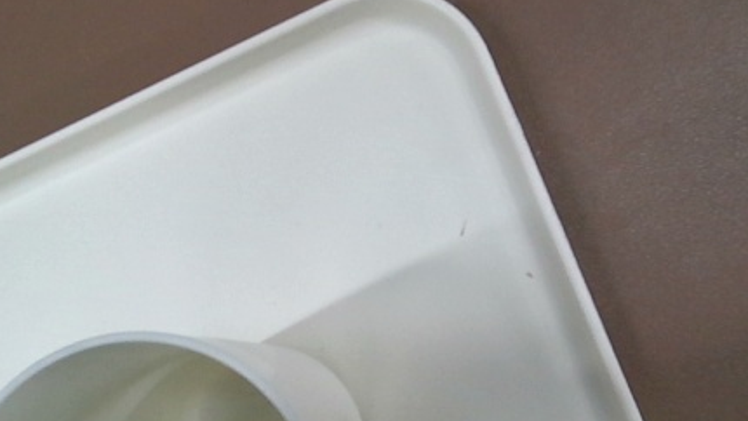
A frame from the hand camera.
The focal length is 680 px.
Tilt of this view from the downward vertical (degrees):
14 degrees
